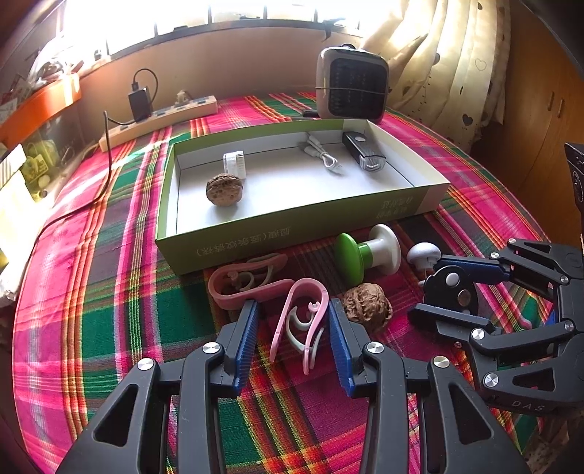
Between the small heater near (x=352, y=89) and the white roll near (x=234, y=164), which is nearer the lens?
white roll
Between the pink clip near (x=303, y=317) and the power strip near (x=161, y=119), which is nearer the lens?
pink clip
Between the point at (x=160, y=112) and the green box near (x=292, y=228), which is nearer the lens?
green box near (x=292, y=228)
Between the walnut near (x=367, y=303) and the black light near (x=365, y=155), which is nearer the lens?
walnut
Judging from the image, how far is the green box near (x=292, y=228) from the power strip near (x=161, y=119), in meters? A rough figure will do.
0.38
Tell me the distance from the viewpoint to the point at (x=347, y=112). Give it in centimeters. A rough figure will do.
30
